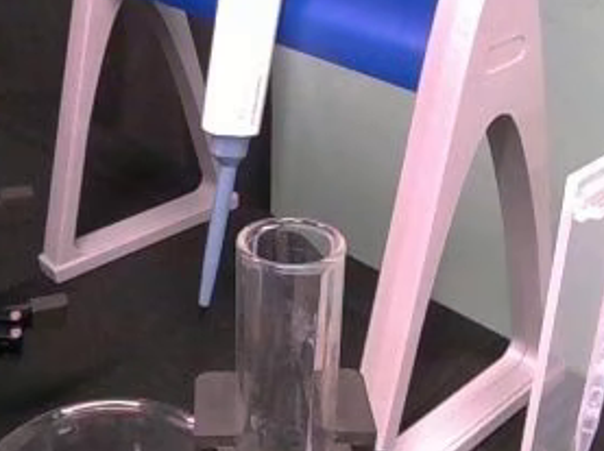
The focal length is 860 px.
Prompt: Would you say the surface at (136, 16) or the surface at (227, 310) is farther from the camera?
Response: surface at (136, 16)

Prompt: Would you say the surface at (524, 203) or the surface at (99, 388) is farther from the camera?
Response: surface at (99, 388)

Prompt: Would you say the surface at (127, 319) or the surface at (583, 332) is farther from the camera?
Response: surface at (127, 319)

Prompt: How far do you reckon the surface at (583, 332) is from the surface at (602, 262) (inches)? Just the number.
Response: 1.4

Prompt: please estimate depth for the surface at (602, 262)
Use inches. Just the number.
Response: 14.3

